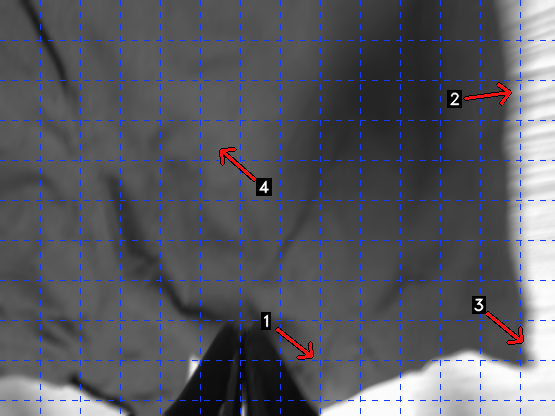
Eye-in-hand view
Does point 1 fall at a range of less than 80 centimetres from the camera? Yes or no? Yes
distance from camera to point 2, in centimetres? 21.4 centimetres
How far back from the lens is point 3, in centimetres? 28.7 centimetres
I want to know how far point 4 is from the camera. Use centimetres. 25.5 centimetres
